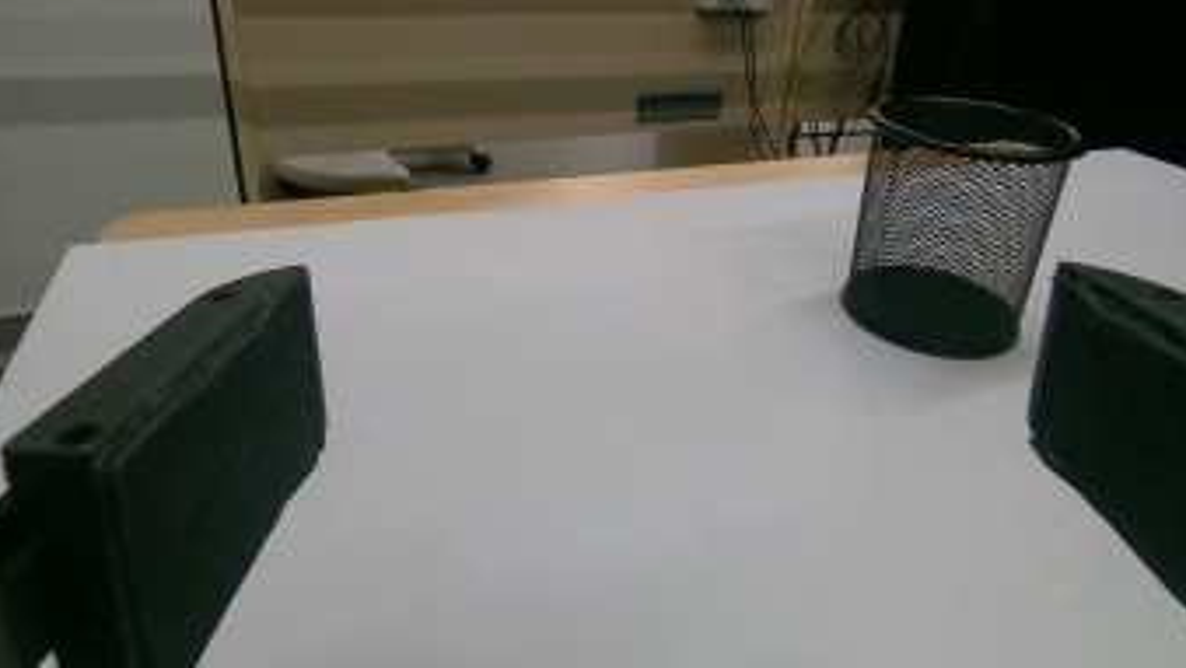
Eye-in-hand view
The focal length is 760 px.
* **the cup size along longest axis:** 0.125 metres
* **the cup range from camera:** 0.316 metres
